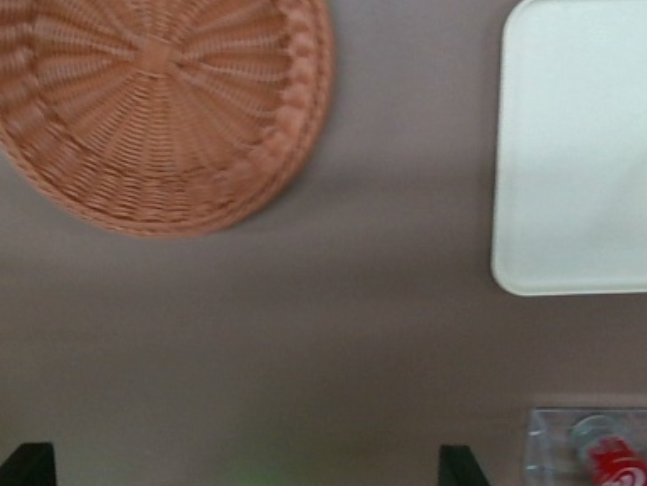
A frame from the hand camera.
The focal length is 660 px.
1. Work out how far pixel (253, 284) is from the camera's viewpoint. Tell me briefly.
Maybe 63.2 cm.
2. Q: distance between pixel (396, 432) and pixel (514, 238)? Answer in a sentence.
It's about 23.8 cm.
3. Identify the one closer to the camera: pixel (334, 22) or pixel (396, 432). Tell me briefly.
Pixel (334, 22).
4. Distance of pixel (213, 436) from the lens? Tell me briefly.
Roughly 69.1 cm from the viewpoint.
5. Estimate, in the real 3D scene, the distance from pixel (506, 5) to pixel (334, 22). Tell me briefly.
Roughly 14.2 cm.
